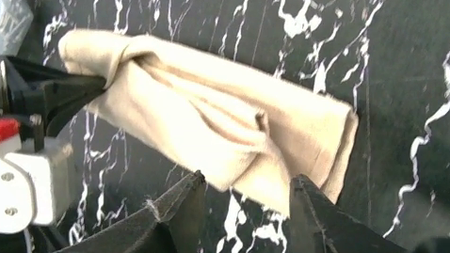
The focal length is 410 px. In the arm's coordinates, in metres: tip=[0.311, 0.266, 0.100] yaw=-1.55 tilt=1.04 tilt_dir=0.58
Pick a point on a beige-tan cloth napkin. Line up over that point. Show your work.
Beige-tan cloth napkin: at (240, 125)
Where the gripper would land: (358, 160)
Error right in the image ≈ -0.063 m
Error up in the image ≈ 0.018 m
Image right, in the arm's axes = (cos(yaw), sin(yaw)) = (cos(-1.55), sin(-1.55)) = (0.021, -1.000)
Image up, in the arm's axes = (-sin(yaw), cos(yaw)) = (1.000, 0.021)
Move = error right × image right + error up × image up = -0.063 × (0.021, -1.000) + 0.018 × (1.000, 0.021) = (0.017, 0.063) m
Target = tip + move = (0.311, 0.266) + (0.017, 0.063) = (0.328, 0.329) m
Length of the move = √(0.017² + 0.063²) = 0.065 m
Lined up before moving (within 0.02 m)? 0.065 ≥ 0.02, so no
